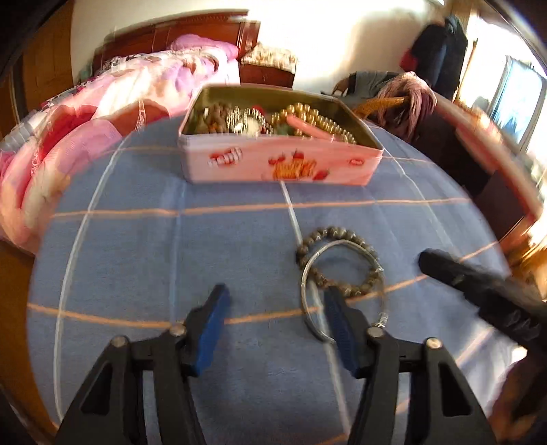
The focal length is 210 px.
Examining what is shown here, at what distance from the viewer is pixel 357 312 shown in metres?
0.09

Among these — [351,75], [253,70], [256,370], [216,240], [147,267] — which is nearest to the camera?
[256,370]

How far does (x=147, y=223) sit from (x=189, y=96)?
76.6 centimetres

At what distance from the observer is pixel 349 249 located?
0.522ft

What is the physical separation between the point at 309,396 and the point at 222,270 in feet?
0.31

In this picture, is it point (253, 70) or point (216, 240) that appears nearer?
point (216, 240)

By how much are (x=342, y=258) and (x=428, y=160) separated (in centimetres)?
32.0

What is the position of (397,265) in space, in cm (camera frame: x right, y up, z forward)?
(10.3, -2.5, 15.6)

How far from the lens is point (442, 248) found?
17.8 centimetres

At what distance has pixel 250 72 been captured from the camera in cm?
150.9

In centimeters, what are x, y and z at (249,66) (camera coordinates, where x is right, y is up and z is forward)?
(-24.4, 155.2, 145.9)

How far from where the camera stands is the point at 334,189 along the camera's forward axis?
0.659 ft

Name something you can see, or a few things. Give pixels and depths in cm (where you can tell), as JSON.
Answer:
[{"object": "grey-brown beaded bracelet", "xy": [338, 260]}, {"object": "blue checked tablecloth", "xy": [137, 240], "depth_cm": 13.0}, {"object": "thin silver bangle", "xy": [302, 291]}, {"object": "pink tin box", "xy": [284, 164], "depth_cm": 17.9}]

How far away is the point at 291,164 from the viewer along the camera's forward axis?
0.18 m

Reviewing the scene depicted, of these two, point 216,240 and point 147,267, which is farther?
point 216,240

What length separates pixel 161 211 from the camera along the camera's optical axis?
150 millimetres

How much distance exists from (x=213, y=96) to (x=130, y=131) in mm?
310

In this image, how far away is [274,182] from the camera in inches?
7.54
